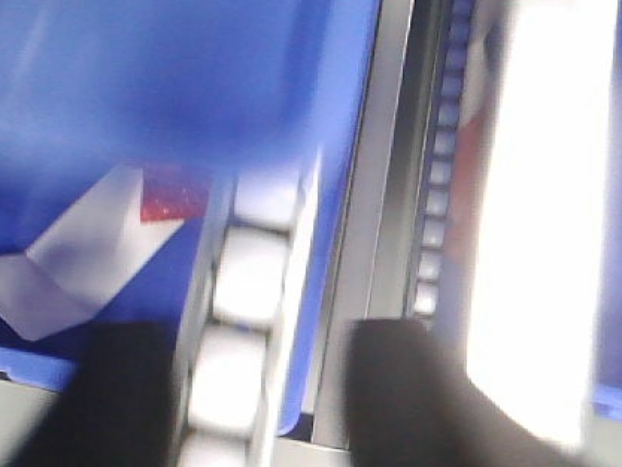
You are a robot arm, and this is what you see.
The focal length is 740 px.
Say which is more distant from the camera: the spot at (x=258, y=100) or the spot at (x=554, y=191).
the spot at (x=554, y=191)
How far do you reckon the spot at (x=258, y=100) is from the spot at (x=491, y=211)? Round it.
9 cm
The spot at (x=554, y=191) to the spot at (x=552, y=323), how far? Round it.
4 cm
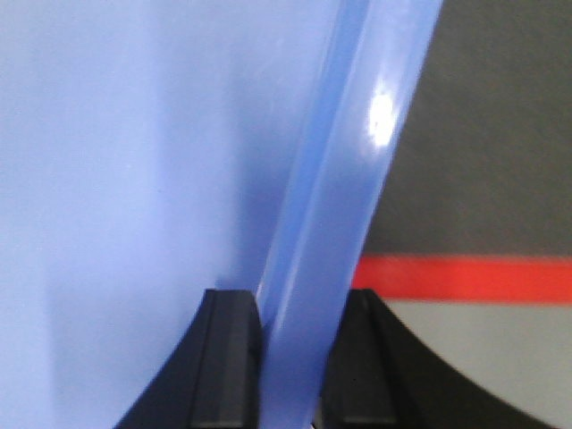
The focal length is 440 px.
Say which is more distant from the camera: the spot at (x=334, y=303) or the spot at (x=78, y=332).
the spot at (x=78, y=332)
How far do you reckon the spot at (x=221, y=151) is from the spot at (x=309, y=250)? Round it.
5 cm
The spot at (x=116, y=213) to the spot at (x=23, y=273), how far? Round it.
3 cm
